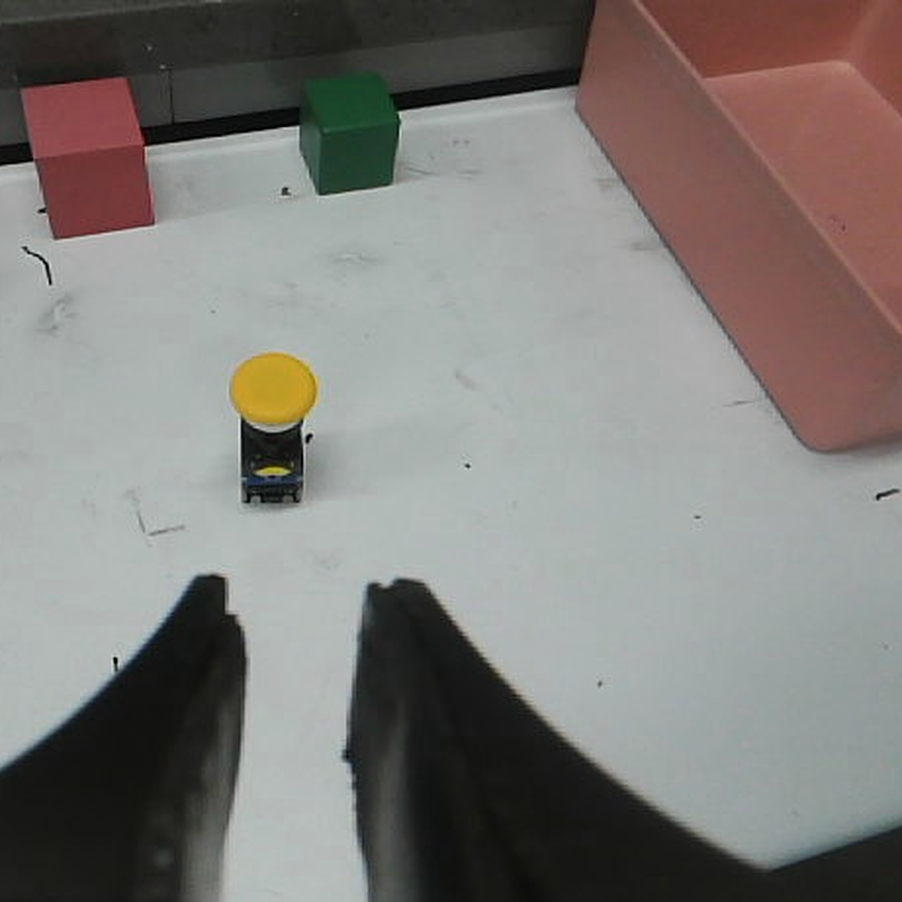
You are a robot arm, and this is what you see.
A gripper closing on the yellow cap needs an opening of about 1.4 inches.
